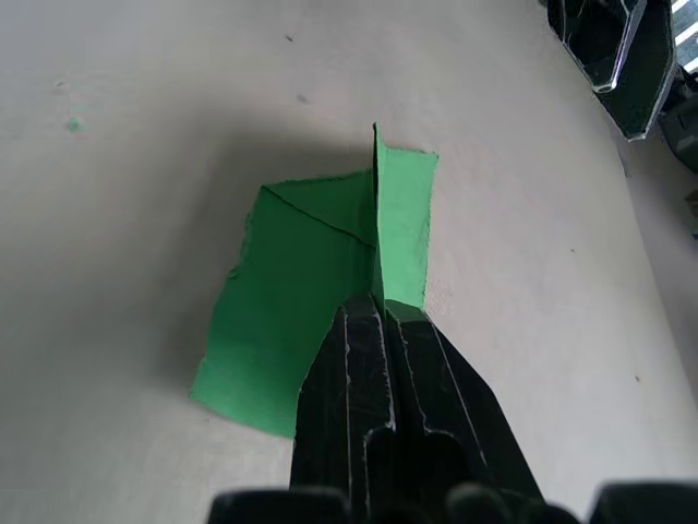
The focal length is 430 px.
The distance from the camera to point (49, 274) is 10.0 centimeters.
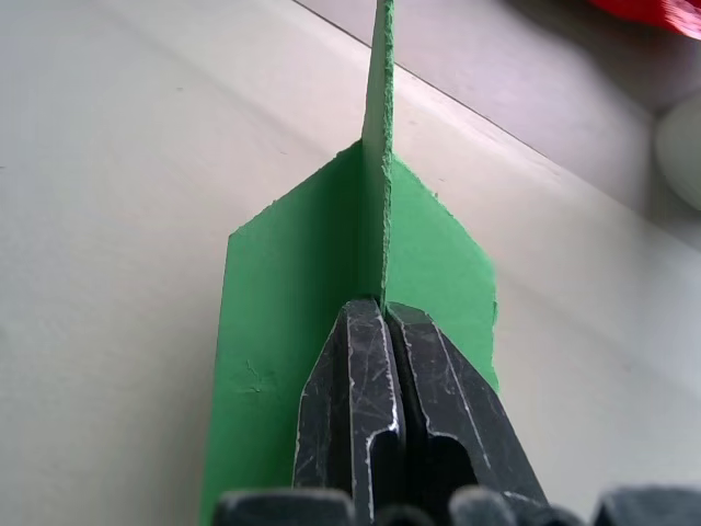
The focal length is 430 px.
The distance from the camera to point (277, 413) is 10.3 centimeters.
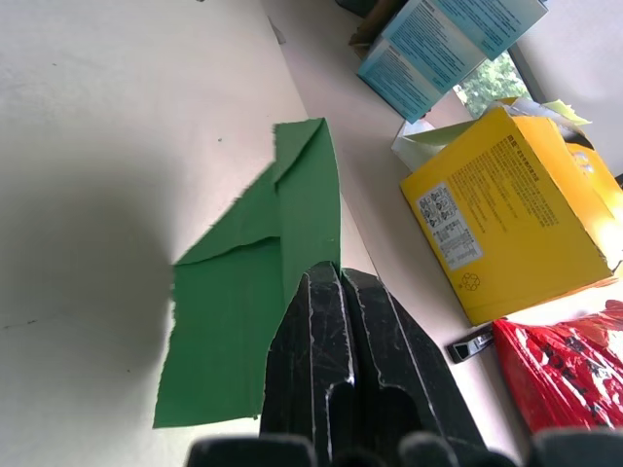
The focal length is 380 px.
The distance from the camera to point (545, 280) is 27.4 centimeters.
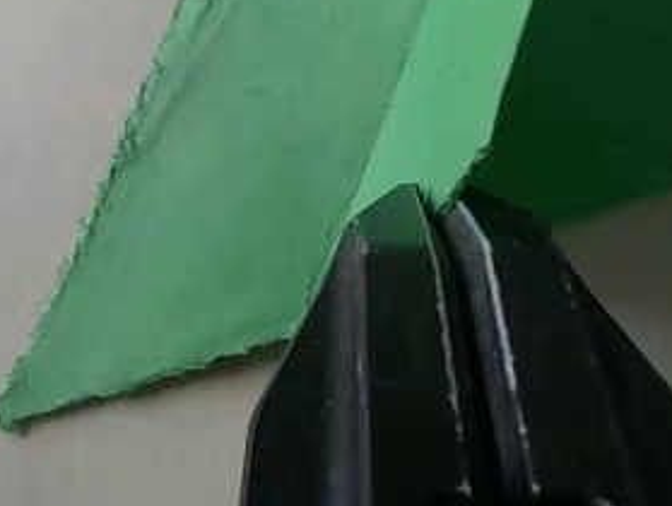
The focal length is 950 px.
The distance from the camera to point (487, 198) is 8.2 centimeters.
